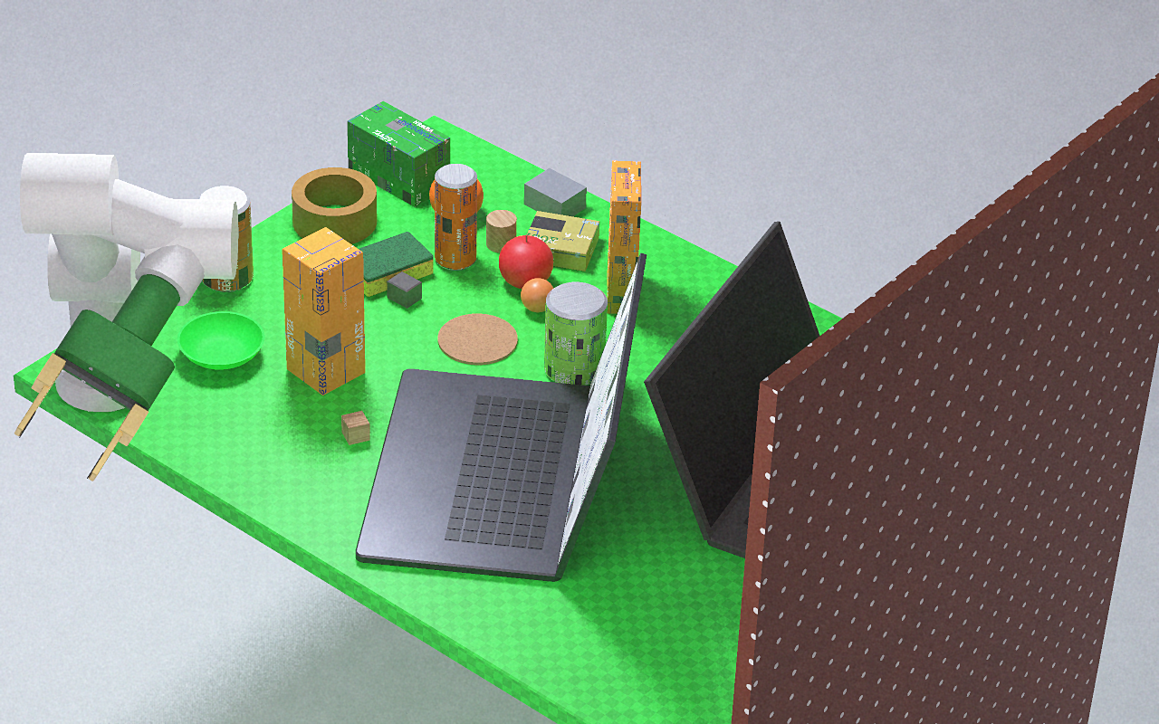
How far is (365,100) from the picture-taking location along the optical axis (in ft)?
17.769

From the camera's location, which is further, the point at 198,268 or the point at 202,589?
the point at 202,589

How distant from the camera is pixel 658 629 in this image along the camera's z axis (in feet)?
10.988

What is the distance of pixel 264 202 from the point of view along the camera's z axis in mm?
5162

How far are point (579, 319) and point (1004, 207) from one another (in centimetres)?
74.1

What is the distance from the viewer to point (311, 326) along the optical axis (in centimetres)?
360.4

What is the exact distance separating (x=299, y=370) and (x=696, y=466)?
0.537 metres

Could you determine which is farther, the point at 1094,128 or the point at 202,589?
the point at 202,589

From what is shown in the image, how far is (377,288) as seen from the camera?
3.808m

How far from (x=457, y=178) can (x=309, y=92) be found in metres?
1.697

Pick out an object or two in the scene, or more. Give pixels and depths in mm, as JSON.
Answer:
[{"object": "can", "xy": [574, 332], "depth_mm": 3624}, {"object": "box", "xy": [567, 238], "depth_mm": 3874}]

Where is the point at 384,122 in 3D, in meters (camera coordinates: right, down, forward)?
(-0.255, -0.313, 3.979)

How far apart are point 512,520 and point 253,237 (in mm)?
653

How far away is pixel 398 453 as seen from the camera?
11.660ft

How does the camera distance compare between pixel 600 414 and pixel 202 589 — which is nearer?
pixel 600 414

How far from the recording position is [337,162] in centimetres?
526.2

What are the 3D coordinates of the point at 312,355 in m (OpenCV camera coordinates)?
(-0.318, -0.008, 3.630)

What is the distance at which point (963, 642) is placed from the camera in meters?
3.412
